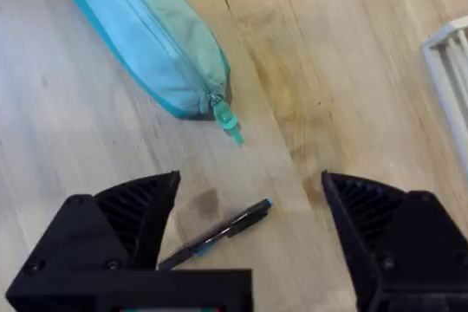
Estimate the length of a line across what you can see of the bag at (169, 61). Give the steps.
True size ≈ 8.4 cm
Edge pixels: (141, 85), (209, 29)
Size in the image = √((209 − 141)² + (85 − 29)²) = 88 px
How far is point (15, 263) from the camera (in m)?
0.320
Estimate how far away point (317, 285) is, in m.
0.326
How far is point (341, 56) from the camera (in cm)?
34.6
